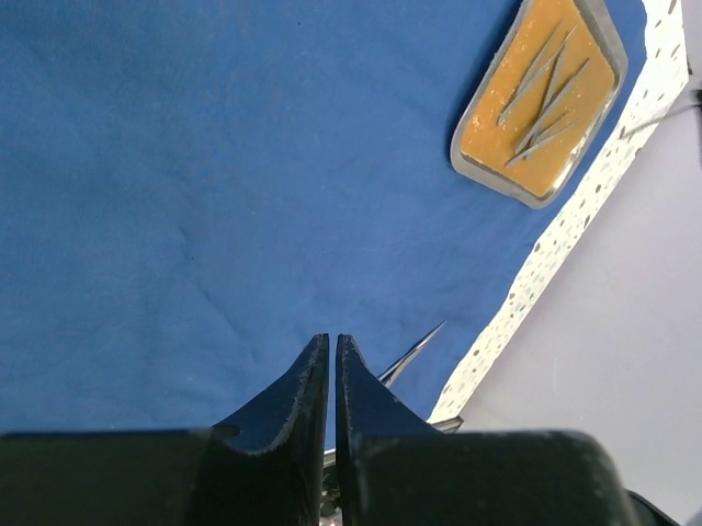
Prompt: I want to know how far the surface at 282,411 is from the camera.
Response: About 8.2 cm.

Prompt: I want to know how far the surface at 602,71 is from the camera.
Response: About 46.5 cm.

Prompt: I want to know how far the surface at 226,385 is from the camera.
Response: About 35.8 cm.

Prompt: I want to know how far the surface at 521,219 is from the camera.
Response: About 53.8 cm.

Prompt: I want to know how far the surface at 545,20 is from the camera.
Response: About 36.2 cm.

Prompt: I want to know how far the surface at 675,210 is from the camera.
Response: About 69.4 cm.

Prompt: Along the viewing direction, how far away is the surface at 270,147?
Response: About 26.6 cm.

